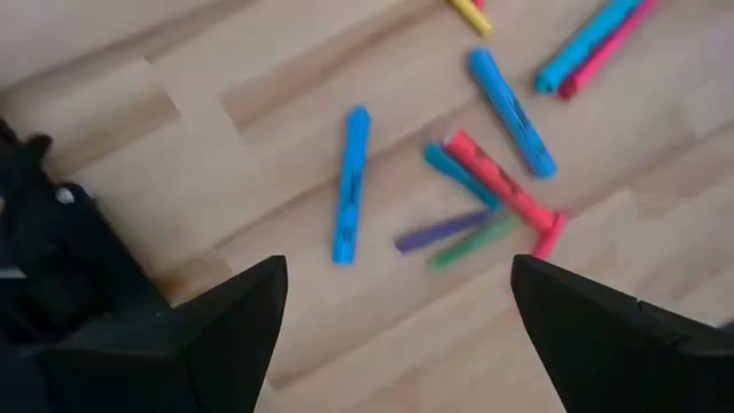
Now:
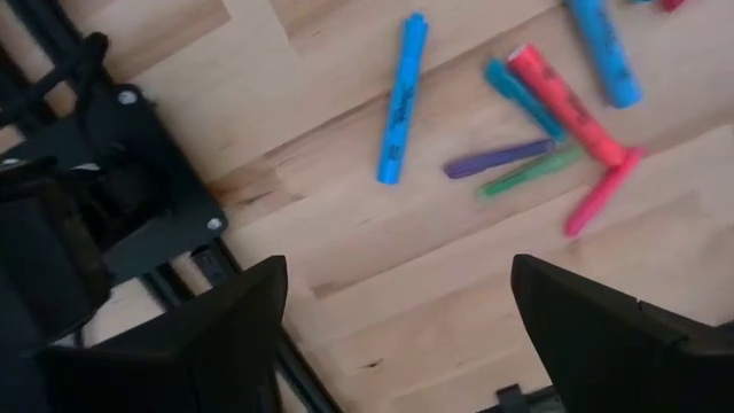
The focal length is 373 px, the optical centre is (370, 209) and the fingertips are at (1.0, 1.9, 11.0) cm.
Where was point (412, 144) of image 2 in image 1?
[363, 223]
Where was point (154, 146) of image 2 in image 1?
[94, 242]
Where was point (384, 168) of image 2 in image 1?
[339, 248]
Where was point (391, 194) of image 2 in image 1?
[347, 273]
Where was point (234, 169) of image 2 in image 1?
[182, 261]
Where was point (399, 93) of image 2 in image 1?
[348, 178]
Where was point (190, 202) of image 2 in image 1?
[134, 303]
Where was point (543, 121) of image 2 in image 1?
[480, 194]
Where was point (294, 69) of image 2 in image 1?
[243, 161]
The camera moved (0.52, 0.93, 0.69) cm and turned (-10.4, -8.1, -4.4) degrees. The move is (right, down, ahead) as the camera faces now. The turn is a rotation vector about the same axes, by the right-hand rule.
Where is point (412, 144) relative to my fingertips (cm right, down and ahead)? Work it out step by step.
Same point in image 1: (363, 223)
Lens distortion: small, but the shift is too small to rely on once the turn is undone
Depth by eye ≈ 29.2 cm
Right of the camera = (x - centre x) · depth / focal length = (412 - 370) · 29.2 / 373 = 3.3 cm
Down from the camera = (y - centre y) · depth / focal length = (144 - 209) · 29.2 / 373 = -5.1 cm
Offset = (right, down, depth) - fingertips = (3.3, -5.1, 29.2) - (1.0, 1.9, 11.0) = (2.3, -7.0, 18.2) cm
Is that point where the fingertips would close? no
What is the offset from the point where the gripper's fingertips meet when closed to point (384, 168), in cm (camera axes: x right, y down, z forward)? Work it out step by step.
Same point in image 1: (339, 248)
Lens distortion: small, but the shift is too small to rely on once the turn is undone
Depth by eye ≈ 28.2 cm
Right of the camera = (x - centre x) · depth / focal length = (384 - 370) · 28.2 / 373 = 1.1 cm
Down from the camera = (y - centre y) · depth / focal length = (168 - 209) · 28.2 / 373 = -3.1 cm
Offset = (right, down, depth) - fingertips = (1.1, -3.1, 28.2) - (1.0, 1.9, 11.0) = (0.1, -5.0, 17.2) cm
Is that point where the fingertips would close? no
